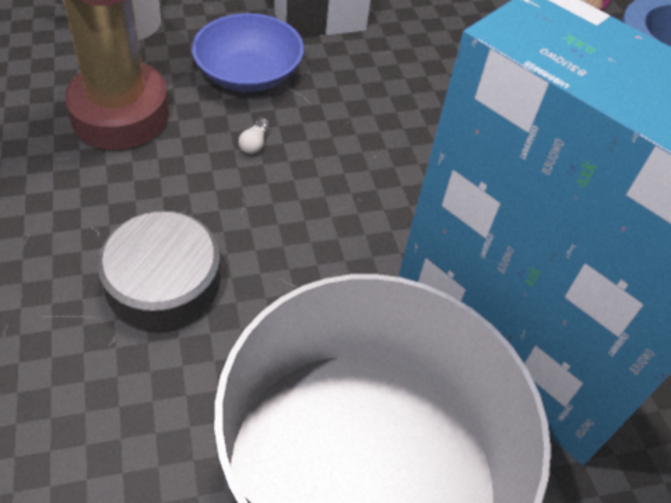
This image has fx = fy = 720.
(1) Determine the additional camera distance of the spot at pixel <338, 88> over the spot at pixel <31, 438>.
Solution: 21.8cm.
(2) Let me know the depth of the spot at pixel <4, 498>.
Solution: 42.9cm.
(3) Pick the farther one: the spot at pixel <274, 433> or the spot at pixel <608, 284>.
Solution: The spot at pixel <274, 433>.
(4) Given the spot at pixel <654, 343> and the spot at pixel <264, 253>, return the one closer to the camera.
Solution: The spot at pixel <654, 343>.
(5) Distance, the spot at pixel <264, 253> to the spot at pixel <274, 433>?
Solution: 14.3cm.
